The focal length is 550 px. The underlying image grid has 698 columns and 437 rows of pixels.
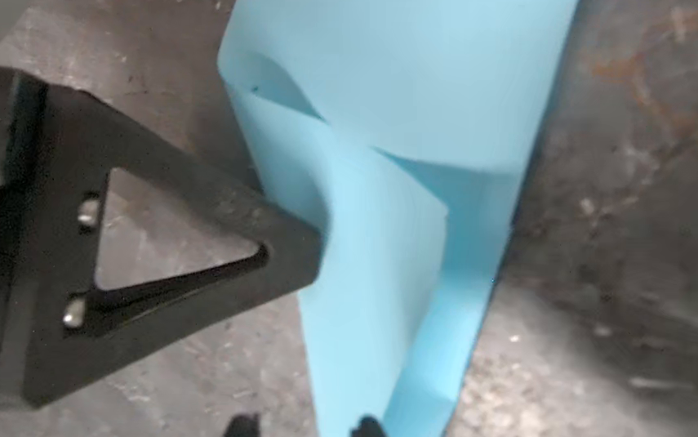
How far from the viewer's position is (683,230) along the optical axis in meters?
0.119

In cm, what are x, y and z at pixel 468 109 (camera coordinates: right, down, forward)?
(2.9, -2.6, 13.6)

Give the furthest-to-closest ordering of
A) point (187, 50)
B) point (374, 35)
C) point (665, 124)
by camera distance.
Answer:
point (187, 50) > point (374, 35) > point (665, 124)

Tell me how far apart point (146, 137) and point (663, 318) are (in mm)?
118

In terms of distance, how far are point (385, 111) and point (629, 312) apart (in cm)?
7.0

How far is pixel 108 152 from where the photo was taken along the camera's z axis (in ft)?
0.393

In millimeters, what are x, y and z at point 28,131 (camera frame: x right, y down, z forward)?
(-64, -16, 104)

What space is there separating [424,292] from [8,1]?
0.401 feet

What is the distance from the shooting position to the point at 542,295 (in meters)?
0.135

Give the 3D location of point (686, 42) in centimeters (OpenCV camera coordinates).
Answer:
(6.8, -3.4, 11.3)

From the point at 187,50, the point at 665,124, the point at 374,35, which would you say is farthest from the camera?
the point at 187,50

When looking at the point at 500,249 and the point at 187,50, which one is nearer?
the point at 500,249

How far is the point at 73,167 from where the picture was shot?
0.116 m

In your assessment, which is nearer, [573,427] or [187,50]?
[573,427]

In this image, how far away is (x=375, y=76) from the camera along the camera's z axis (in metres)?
0.148

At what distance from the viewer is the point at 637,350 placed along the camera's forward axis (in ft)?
0.417

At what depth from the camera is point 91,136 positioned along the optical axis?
117mm

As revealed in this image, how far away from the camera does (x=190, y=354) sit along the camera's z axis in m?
0.198

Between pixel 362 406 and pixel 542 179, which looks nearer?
pixel 542 179

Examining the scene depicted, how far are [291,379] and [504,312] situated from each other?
7.1 centimetres

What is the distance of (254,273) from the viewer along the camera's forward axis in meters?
0.148

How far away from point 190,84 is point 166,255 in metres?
0.059

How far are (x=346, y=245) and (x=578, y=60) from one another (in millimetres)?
75
